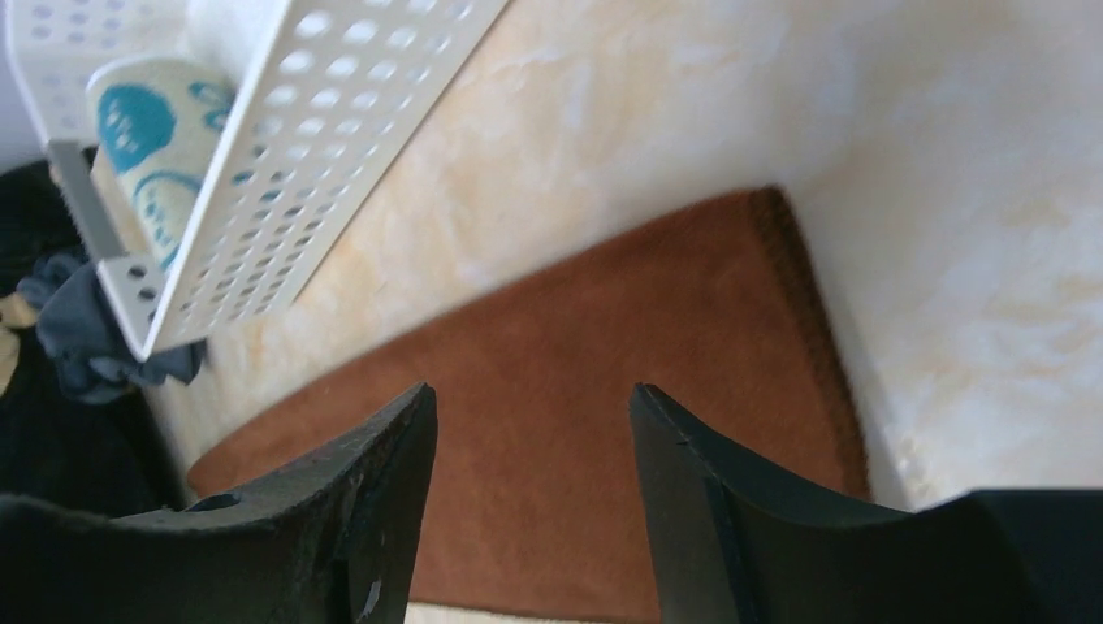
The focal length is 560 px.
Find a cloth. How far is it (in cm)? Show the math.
Location: (94, 377)
Opposite edges: (20, 283), (155, 384)
Span in pixels = sqrt((155 - 20)^2 + (384 - 283)^2) = 169 px
True span ≈ 15.8 cm
Depth = focal length * true span / span in pixels = 560 * 15.8 / 169 = 52.4 cm
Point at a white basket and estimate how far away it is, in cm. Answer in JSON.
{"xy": [358, 59], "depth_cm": 18.2}
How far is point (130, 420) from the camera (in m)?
0.598
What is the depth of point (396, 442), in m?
0.106
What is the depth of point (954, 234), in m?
0.137
